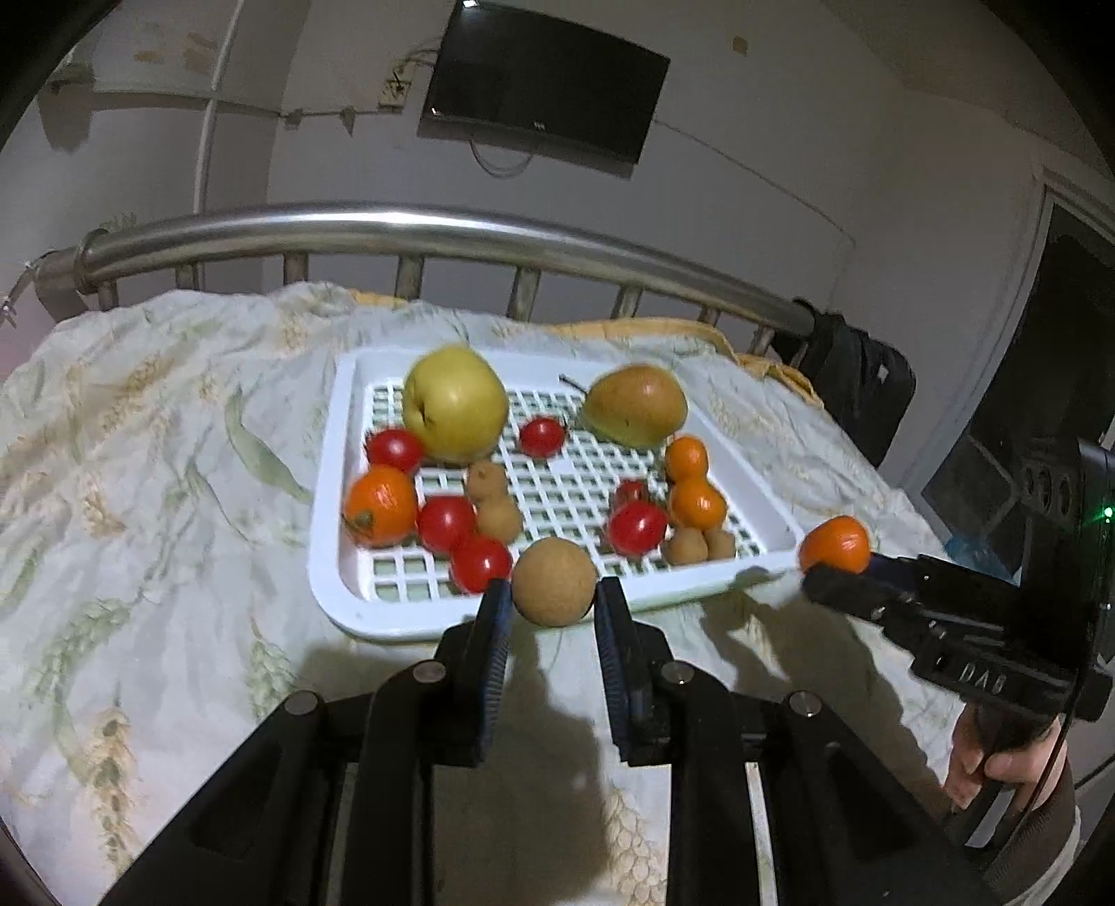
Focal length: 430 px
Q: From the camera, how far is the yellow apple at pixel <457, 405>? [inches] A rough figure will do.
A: The yellow apple at pixel <457, 405> sits about 9 in away.
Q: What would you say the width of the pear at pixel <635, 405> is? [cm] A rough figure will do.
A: Roughly 8 cm.
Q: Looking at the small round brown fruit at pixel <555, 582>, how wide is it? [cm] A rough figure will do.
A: Approximately 2 cm.
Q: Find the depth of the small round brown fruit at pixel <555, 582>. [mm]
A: It's 114 mm away.
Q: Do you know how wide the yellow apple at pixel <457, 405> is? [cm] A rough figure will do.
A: Best guess: 6 cm.
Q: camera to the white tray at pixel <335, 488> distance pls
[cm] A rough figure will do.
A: Close to 20 cm.
